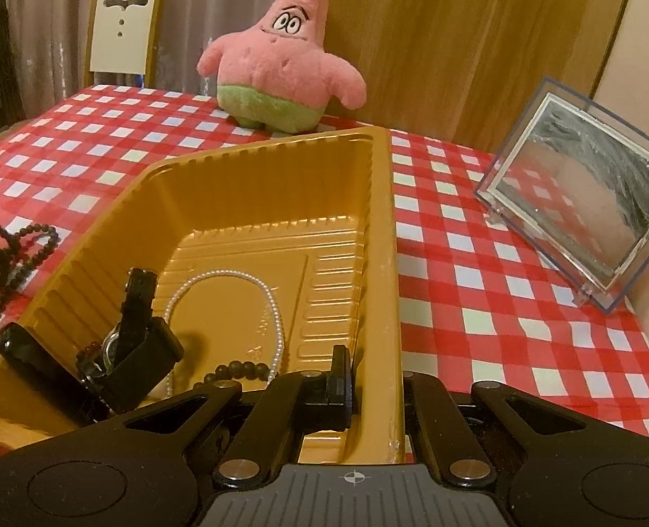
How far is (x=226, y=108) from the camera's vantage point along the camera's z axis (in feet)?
1.654

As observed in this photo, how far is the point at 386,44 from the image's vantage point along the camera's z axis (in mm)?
510

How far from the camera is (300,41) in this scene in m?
0.445

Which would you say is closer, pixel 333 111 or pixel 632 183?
pixel 632 183

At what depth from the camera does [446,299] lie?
31.7 cm

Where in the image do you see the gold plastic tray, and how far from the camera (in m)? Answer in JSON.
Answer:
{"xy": [270, 160], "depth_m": 0.300}

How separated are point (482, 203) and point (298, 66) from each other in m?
0.284

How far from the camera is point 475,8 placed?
44.7cm

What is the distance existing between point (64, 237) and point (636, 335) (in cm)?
56.9

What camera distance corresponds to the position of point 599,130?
316 mm

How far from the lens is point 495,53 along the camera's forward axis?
0.484m

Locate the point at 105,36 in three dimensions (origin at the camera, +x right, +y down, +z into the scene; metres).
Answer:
(-0.917, -0.918, 1.221)

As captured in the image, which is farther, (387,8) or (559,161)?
(387,8)

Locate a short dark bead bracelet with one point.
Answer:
(245, 367)

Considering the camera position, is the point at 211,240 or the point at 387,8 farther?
the point at 387,8

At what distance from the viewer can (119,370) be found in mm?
159

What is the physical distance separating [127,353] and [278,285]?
10.2 cm

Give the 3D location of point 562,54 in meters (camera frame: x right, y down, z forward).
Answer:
(0.358, -0.323, 0.456)

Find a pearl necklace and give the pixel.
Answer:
(274,312)

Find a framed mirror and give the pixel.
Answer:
(587,213)

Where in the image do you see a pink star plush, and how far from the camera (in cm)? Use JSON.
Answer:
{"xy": [280, 61], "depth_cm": 43.6}

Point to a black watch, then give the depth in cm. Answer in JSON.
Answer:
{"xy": [130, 334], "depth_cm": 16.9}

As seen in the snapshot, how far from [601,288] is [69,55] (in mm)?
2050
